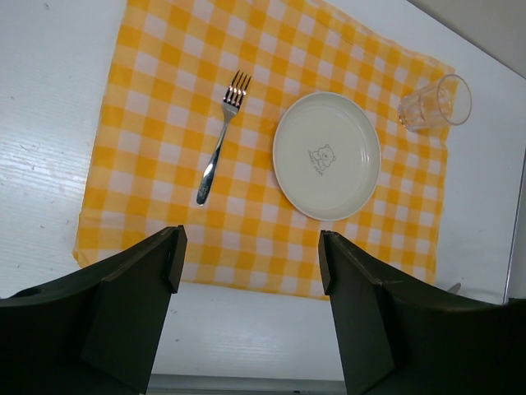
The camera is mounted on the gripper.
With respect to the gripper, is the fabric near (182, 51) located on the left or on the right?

left

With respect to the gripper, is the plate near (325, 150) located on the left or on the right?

right

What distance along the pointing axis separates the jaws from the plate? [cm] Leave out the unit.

30.9

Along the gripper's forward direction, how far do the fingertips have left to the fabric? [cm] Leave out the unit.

33.8

